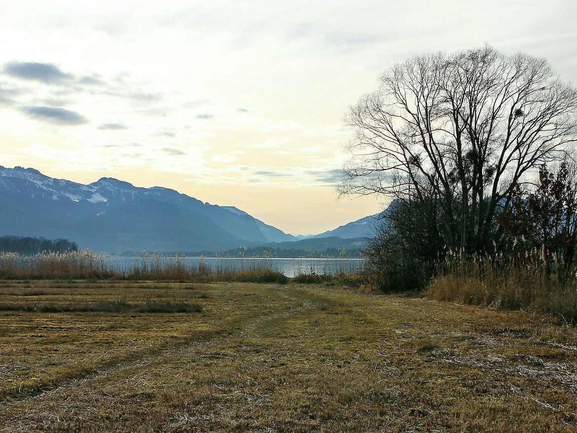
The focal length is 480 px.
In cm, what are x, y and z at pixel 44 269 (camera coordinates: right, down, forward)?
(-1293, 281, 2503)

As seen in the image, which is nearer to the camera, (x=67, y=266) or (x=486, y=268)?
(x=486, y=268)

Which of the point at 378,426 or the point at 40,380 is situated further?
the point at 40,380

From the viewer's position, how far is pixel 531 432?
3538 millimetres

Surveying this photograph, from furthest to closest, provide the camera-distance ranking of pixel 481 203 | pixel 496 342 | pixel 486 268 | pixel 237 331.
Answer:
pixel 481 203 > pixel 486 268 > pixel 237 331 > pixel 496 342

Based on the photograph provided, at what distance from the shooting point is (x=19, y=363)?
581cm

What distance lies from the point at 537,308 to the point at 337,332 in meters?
4.10

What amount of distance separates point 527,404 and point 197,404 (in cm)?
289

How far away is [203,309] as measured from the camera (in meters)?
12.4

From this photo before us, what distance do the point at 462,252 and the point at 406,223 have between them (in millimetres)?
4600

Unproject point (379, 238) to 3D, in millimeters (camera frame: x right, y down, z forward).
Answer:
(4032, 997, 21236)

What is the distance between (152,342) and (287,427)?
4395 mm

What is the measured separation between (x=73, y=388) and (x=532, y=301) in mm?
8808

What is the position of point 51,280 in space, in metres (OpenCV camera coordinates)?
(-11.59, 3.15, 23.02)

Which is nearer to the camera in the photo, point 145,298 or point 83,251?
point 145,298

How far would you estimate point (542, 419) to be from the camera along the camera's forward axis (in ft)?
12.5

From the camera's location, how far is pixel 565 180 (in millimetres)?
14267

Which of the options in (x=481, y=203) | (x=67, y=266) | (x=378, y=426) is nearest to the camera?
(x=378, y=426)

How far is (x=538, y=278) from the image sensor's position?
35.5ft

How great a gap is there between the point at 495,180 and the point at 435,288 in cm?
840

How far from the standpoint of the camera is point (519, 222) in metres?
13.5

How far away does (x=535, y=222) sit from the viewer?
12.7 m

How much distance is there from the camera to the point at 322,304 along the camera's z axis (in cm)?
1358
